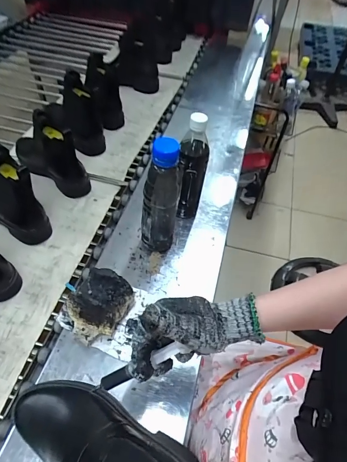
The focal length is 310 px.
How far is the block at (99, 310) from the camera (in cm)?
48.3
